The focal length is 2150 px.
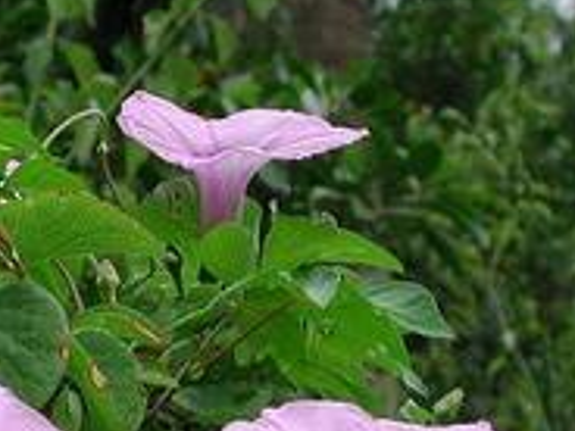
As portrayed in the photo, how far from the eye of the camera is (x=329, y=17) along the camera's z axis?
4.02 metres

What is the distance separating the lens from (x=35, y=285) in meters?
0.62

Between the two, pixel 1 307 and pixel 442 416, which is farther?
pixel 442 416

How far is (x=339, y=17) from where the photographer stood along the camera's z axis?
403cm

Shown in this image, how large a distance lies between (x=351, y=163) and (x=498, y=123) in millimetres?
1544

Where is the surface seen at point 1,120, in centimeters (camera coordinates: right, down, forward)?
(-9, -3, 70)

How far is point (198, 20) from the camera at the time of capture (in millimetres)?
2944

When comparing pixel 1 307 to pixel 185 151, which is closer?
pixel 1 307

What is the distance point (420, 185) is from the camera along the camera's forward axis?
279 cm

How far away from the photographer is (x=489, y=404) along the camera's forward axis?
3.97 m

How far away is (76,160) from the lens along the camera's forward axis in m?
1.59

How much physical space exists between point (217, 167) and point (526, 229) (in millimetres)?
3408

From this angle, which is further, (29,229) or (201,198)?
(201,198)

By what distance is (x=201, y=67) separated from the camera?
110 inches

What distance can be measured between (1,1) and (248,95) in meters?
1.23

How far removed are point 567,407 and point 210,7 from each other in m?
0.97

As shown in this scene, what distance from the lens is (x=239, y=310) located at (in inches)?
27.4

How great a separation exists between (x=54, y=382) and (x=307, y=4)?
3443 millimetres

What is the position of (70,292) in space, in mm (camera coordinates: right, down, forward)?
(-70, 25, 694)

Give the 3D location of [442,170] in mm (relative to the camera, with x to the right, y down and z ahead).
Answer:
(201, -60, 2842)

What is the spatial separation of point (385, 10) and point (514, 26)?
102 inches
